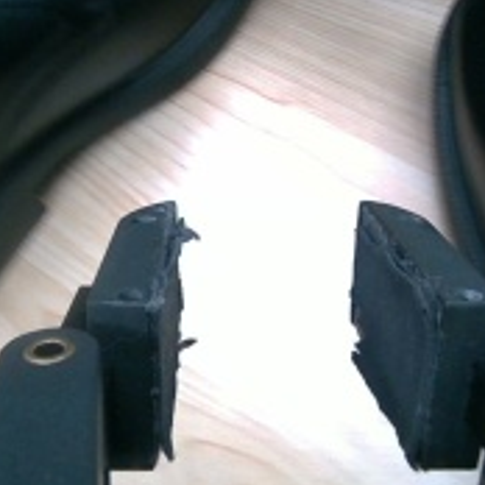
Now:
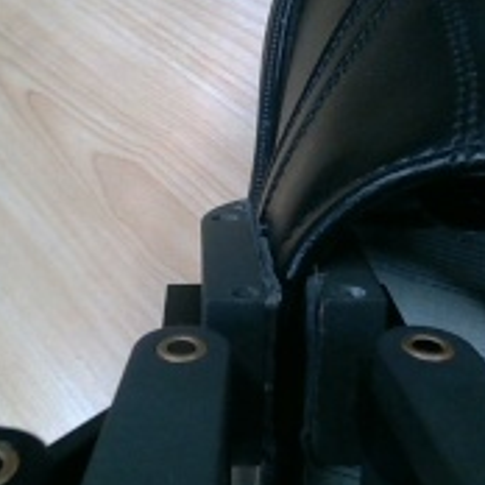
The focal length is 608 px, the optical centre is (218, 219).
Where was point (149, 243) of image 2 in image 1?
out of view
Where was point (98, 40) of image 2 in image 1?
out of view
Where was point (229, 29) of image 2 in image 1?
hidden
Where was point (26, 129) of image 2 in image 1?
out of view
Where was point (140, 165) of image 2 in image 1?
out of view
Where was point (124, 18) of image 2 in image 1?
out of view
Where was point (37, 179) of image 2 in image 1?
out of view
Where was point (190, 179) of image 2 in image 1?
out of view
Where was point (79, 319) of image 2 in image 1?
out of view
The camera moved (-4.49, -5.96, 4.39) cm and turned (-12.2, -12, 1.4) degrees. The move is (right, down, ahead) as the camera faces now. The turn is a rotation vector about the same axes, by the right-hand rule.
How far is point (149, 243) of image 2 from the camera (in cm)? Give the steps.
In image 1: out of view, so can't triangulate
Depth by eye: about 24.2 cm
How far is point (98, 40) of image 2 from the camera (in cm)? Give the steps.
In image 1: out of view, so can't triangulate
Depth by eye: about 28.5 cm
